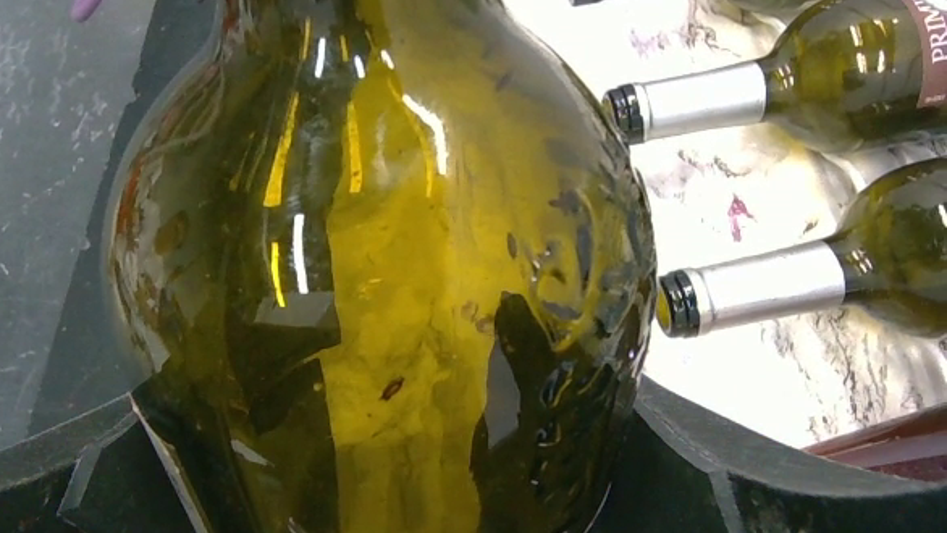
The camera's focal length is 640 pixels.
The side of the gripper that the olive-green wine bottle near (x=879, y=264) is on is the right.
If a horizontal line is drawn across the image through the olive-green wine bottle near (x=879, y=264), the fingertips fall below it.
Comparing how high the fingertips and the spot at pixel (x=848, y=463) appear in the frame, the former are higher.
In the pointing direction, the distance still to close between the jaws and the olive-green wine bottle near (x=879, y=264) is 8 cm.
